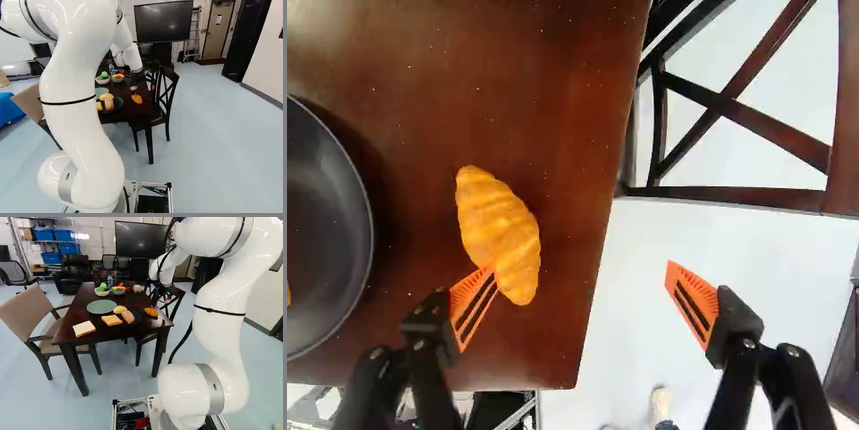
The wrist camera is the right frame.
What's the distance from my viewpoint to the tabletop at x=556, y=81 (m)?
Roughly 0.226 meters.

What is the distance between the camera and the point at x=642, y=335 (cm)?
It's 113.9 centimeters away.

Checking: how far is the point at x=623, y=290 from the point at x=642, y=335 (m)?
Somewhere around 0.289 meters.

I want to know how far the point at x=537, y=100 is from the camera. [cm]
Roughly 22.4 centimeters from the viewpoint.

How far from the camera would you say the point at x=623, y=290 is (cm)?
108.1 centimeters from the camera.

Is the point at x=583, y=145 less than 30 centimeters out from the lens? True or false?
True.

